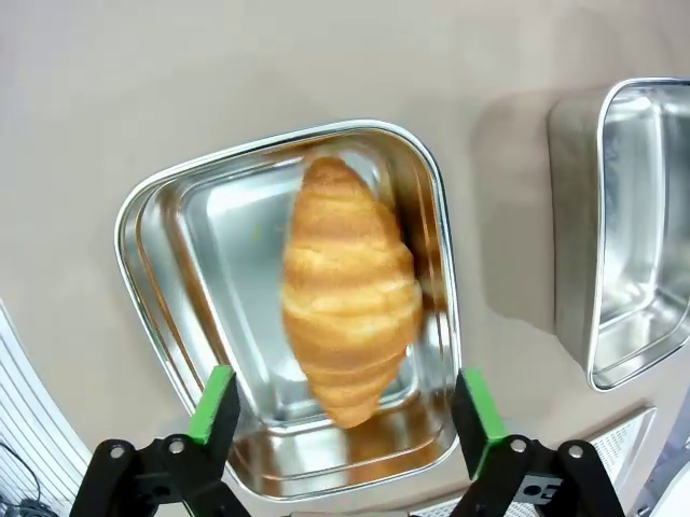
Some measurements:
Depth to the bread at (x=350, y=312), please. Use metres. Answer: The bread at (x=350, y=312) sits about 0.164 m away.
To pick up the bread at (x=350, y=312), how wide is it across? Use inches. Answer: I'd put it at 2.5 in.
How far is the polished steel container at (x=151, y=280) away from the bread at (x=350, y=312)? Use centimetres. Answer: roughly 8.6 cm
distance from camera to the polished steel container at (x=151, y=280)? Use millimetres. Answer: I'd say 150 mm.
